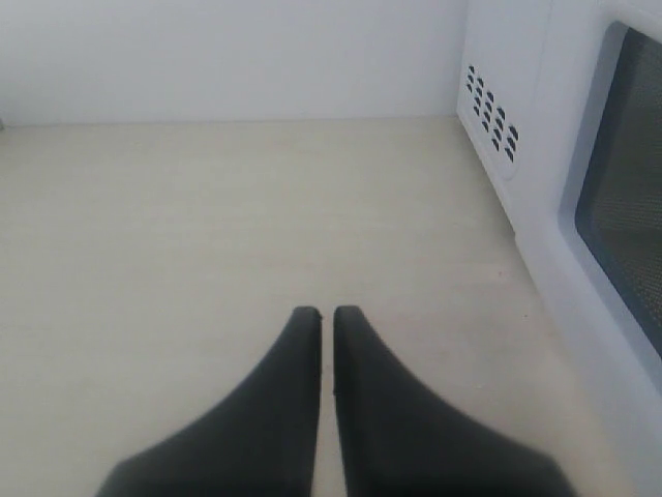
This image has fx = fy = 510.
> Give me the direct distance from the spot at (508, 354) to the spot at (183, 95). [cm]
47.8 centimetres
> What depth would a depth sensor at the camera report for the spot at (463, 371)? [cm]
32.6 centimetres
> What's the range from the camera to the spot at (415, 237)? [cm]
44.1 centimetres
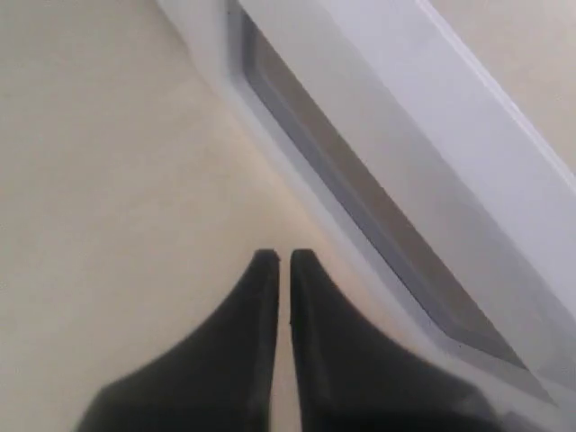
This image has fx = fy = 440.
> Give me the direct distance from the spot at (169, 230) to the spot at (553, 69). [cm]
37.0 centimetres
> What depth would a depth sensor at the camera report for the spot at (522, 55)? [cm]
40.6 centimetres
> What's the range from the camera to the spot at (71, 381)? [cm]
34.0 centimetres
